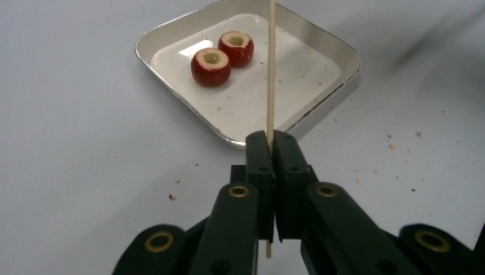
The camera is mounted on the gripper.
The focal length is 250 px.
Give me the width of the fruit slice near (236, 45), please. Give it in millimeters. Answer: That'd be about 27 millimeters.
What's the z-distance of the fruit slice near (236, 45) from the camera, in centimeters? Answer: It's about 21.4 centimeters away.
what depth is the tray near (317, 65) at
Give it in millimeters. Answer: I'd estimate 225 millimeters.
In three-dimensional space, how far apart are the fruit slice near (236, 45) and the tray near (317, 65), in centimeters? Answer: Close to 7.6 centimeters.
